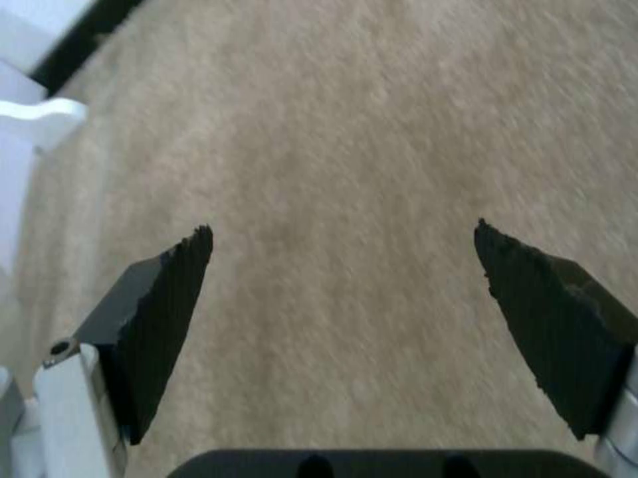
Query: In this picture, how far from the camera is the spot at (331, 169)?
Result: The camera sees the spot at (331, 169) at a depth of 0.326 m.
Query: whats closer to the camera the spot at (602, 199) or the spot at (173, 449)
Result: In the depth comparison of the spot at (602, 199) and the spot at (173, 449), the closer one is the spot at (602, 199).
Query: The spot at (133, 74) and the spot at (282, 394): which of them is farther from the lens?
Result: Ranking the spot at (133, 74) and the spot at (282, 394) by depth, the farther comes out as the spot at (133, 74).
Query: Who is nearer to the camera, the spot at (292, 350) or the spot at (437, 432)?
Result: In this photo, of the spot at (292, 350) and the spot at (437, 432), the one closer to the camera is the spot at (437, 432).
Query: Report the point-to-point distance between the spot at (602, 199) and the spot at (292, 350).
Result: The Euclidean distance from the spot at (602, 199) to the spot at (292, 350) measures 0.255 m.
